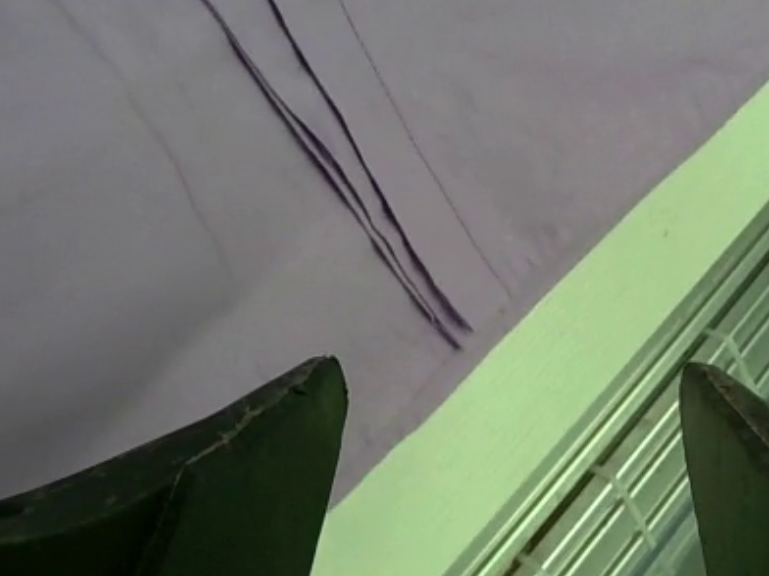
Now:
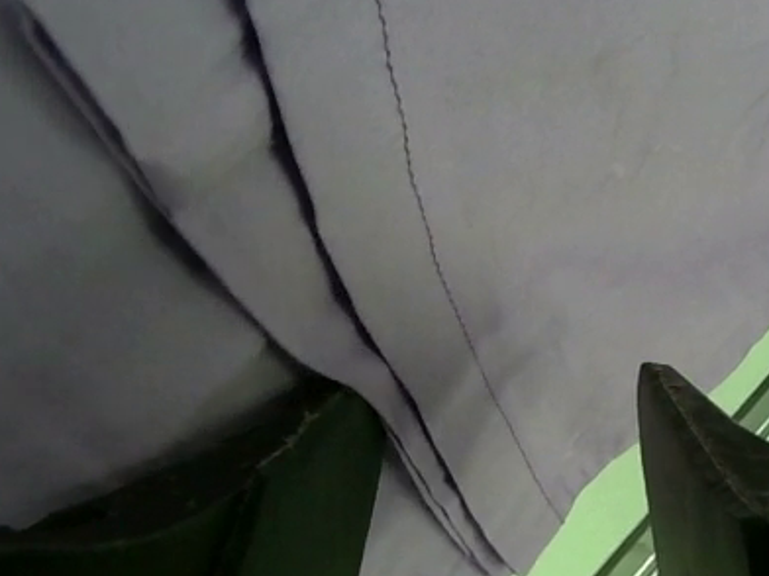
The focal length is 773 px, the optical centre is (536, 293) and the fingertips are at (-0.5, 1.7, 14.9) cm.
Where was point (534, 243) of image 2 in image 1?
[430, 25]
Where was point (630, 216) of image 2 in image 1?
[520, 23]
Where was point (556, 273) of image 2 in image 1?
[454, 53]
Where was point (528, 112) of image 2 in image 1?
out of view
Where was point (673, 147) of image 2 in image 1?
out of view
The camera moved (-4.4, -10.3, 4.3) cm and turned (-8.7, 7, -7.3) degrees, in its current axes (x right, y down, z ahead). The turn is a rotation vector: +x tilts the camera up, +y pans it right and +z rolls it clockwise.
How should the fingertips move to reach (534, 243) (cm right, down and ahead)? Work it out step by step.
In image 1: (430, 25)
Lens distortion: small
Corrected for the turn = (430, 25) rotated by (8.7, -7, 7.3) degrees = (367, -142)
Disparity in y = -142 − 243 = -385 px
Pixels from centre = -142 − 293 = -435 px
Depth = (focal length × move down − pixels from centre × move ahead) ÷ disparity = (773 × (-10.3) − (-435) × 4.3) ÷ (-385) = (-7961.9 − (-1870.5)) ÷ (-385) = -6091.4 ÷ (-385) = 15.8 cm
Right of the camera = (x − centre x) × depth ÷ focal length = (534 − 536) × 15.8 ÷ 773 = 0.0 cm
Down from the camera = (y − centre y) × depth ÷ focal length = (243 − 293) × 15.8 ÷ 773 = -1.0 cm
Offset = (right, down, depth) − fingertips = (0.0, -1.0, 15.8) − (-0.5, 1.7, 14.9) = (0.5, -2.7, 0.9) cm
Is that point where the fingertips would close? no
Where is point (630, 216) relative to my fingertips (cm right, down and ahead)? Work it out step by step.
In image 1: (520, 23)
Lens distortion: small
Corrected for the turn = (520, 23) rotated by (8.7, -7, 7.3) degrees = (466, -126)
Disparity in y = -126 − 216 = -342 px
Pixels from centre = -126 − 293 = -419 px
Depth = (focal length × move down − pixels from centre × move ahead) ÷ disparity = (773 × (-10.3) − (-419) × 4.3) ÷ (-342) = (-7961.9 − (-1801.7)) ÷ (-342) = -6160.2 ÷ (-342) = 18.0 cm
Right of the camera = (x − centre x) × depth ÷ focal length = (630 − 536) × 18.0 ÷ 773 = 2.2 cm
Down from the camera = (y − centre y) × depth ÷ focal length = (216 − 293) × 18.0 ÷ 773 = -1.8 cm
Offset = (right, down, depth) − fingertips = (2.2, -1.8, 18.0) − (-0.5, 1.7, 14.9) = (2.7, -3.5, 3.1) cm
Is that point where the fingertips would close? no
